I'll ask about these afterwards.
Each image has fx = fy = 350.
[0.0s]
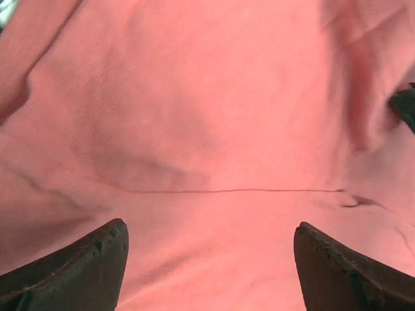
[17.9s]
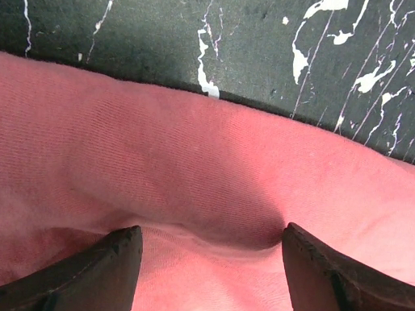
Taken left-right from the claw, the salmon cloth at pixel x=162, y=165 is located 1.6 centimetres left.
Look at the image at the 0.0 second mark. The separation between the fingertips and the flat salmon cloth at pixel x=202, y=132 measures 4.8 centimetres.
